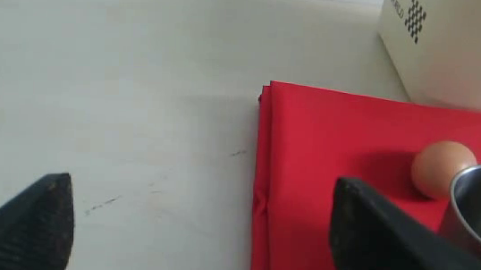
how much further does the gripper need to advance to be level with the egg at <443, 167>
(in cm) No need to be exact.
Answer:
18
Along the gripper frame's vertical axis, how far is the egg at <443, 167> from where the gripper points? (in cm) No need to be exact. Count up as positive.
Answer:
-9
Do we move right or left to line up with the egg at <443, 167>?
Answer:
right
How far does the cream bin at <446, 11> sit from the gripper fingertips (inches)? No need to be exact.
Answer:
14
